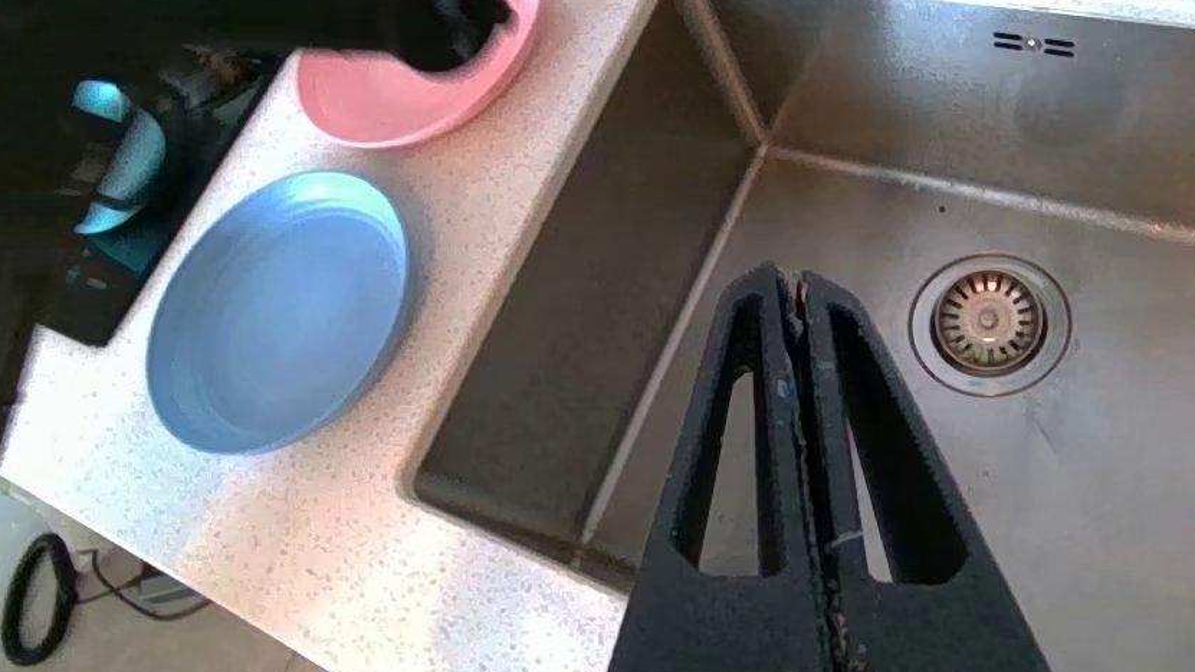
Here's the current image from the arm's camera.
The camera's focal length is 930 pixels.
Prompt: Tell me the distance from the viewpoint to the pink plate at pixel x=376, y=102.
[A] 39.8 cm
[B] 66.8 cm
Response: [B]

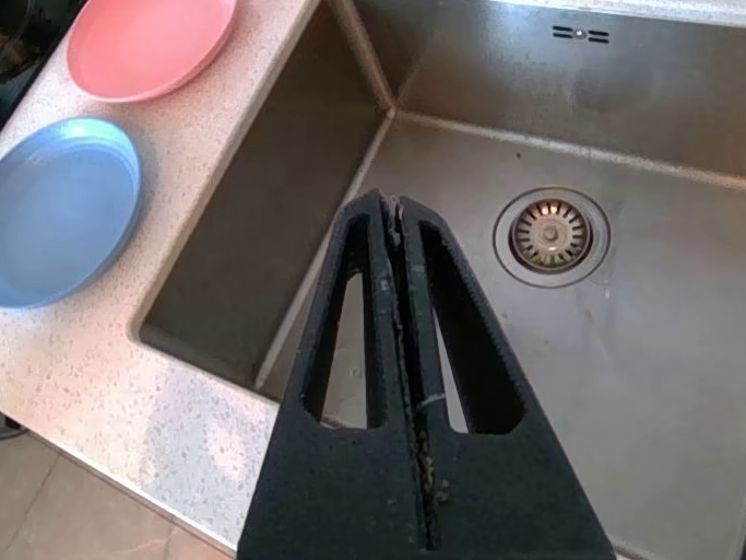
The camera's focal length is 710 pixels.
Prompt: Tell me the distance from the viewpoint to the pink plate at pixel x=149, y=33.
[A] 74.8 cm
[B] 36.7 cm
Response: [A]

